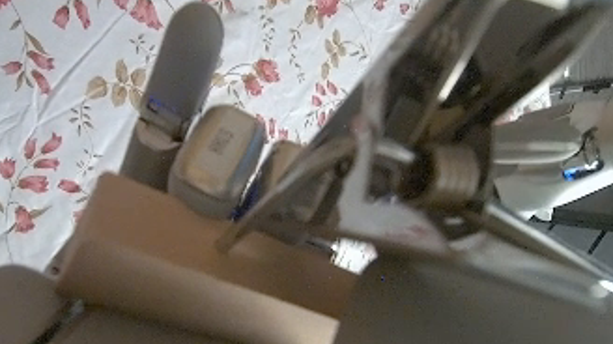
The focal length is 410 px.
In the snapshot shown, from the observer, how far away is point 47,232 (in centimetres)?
41.0

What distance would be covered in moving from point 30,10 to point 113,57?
87 millimetres

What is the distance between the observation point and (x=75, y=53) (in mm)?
424

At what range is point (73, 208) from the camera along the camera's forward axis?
1.402 feet

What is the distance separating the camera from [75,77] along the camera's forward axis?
0.424 m

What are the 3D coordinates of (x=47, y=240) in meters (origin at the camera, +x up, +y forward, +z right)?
(-0.067, 0.410, -0.284)

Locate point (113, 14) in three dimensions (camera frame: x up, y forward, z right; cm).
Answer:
(15.8, 44.9, -21.2)

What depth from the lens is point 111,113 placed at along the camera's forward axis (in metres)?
0.451

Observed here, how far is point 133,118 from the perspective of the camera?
46.9 centimetres

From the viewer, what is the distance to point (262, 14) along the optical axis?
1.909 ft

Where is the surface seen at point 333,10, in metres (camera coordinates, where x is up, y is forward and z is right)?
(0.215, 0.667, 0.032)

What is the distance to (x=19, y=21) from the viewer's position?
15.25 inches

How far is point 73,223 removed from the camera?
427 mm
